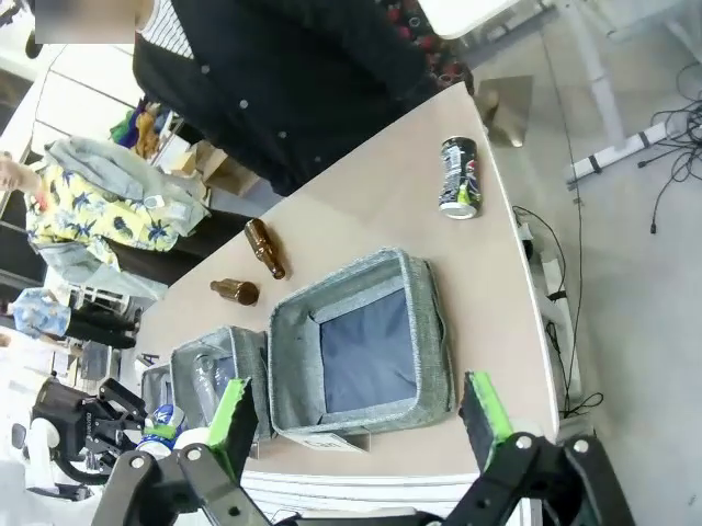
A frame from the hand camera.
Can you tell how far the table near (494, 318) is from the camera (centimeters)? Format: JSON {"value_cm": 47.0}
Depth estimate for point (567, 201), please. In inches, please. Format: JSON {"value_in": 49.5}
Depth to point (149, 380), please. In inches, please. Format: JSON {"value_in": 42.9}
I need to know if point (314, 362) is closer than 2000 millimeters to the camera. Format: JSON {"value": true}
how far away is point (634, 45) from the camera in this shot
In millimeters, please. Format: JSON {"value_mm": 1132}
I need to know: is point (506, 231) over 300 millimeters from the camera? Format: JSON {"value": true}
